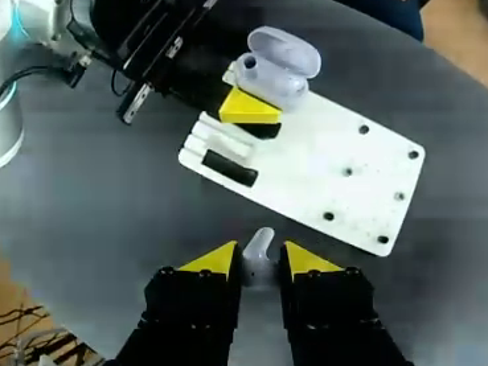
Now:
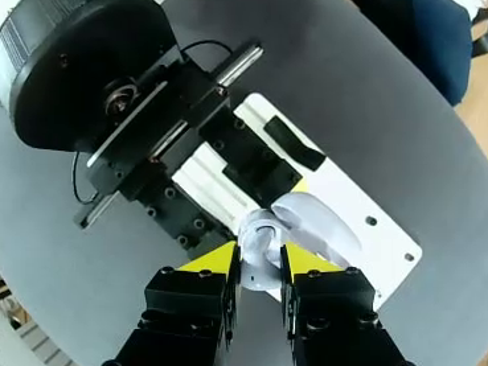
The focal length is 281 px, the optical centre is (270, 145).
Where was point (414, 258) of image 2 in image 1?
[419, 154]
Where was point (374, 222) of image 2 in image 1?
[367, 130]
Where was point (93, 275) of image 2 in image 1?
[133, 261]
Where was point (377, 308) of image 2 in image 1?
[406, 214]
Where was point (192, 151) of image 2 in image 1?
[198, 118]
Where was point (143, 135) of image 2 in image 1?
[162, 42]
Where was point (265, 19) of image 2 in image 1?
[227, 11]
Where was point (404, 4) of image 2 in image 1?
out of view
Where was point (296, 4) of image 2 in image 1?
out of view
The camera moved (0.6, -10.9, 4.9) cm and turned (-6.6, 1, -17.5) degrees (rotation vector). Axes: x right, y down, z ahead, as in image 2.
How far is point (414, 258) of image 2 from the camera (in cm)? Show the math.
Same point in image 1: (419, 154)
Lens distortion: too large to triangulate
Depth ≈ 30.6 cm
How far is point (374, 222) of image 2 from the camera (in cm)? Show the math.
Same point in image 1: (367, 130)
Lens distortion: too large to triangulate
Depth ≈ 30.0 cm
